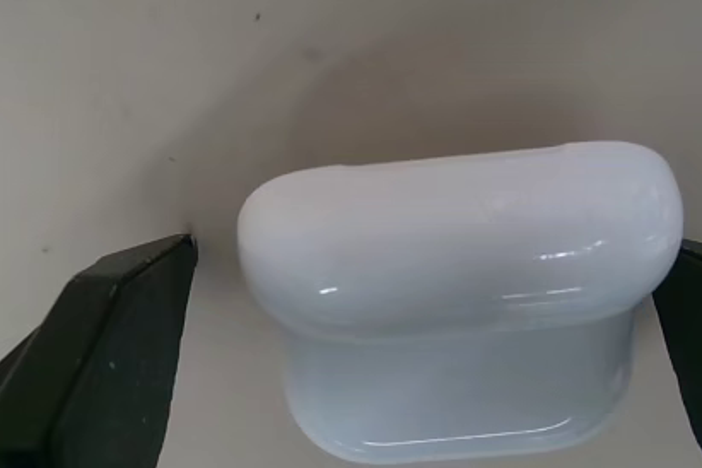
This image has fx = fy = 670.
<question>Quick one: is the white case near <460, 291> under 0.03m wide? Write 1 for yes and 0 for no. Not visible? Then just say skip.</question>
<answer>0</answer>
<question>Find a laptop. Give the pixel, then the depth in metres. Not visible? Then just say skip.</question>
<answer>skip</answer>
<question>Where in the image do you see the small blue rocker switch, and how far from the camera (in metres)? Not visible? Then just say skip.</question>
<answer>skip</answer>
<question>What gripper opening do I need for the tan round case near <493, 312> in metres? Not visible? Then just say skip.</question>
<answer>skip</answer>
